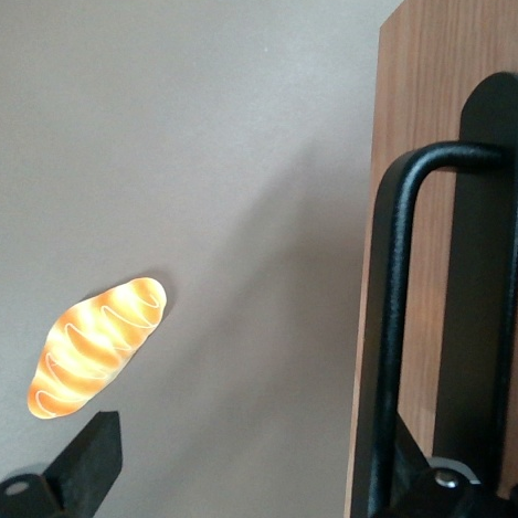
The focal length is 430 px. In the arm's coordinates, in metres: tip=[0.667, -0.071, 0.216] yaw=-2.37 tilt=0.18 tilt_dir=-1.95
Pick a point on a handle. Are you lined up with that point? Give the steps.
Handle: pixel (488, 158)
Going straight down, the gripper lands at: (218, 299)
Error right in the image ≈ 0.067 m
Error up in the image ≈ 0.084 m
Image right, in the arm's axes = (cos(yaw), sin(yaw)) = (cos(-2.37), sin(-2.37)) = (-0.717, -0.697)
Image up, in the arm's axes = (-sin(yaw), cos(yaw)) = (0.697, -0.717)
Move = error right × image right + error up × image up = 0.067 × (-0.717, -0.697) + 0.084 × (0.697, -0.717) = (0.011, -0.107) m
Goal = tip + move = (0.667, -0.071) + (0.011, -0.107) = (0.678, -0.178) m
Distance to move = √(0.011² + (-0.107)²) = 0.108 m
Lined up (within 0.02 m)? 0.108 ≥ 0.02, so no
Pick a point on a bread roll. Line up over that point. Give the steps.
Bread roll: pixel (93, 340)
Going straight down, the gripper lands at: (218, 299)
Error right in the image ≈ -0.097 m
Error up in the image ≈ -0.022 m
Image right, in the arm's axes = (cos(yaw), sin(yaw)) = (cos(-2.37), sin(-2.37)) = (-0.717, -0.697)
Image up, in the arm's axes = (-sin(yaw), cos(yaw)) = (0.697, -0.717)
Move = error right × image right + error up × image up = -0.097 × (-0.717, -0.697) + (-0.022) × (0.697, -0.717) = (0.054, 0.083) m
Goal = tip + move = (0.667, -0.071) + (0.054, 0.083) = (0.721, 0.012) m
Distance to move = √(0.054² + 0.083²) = 0.099 m
Already lined up (within 0.02 m)? 0.099 ≥ 0.02, so no
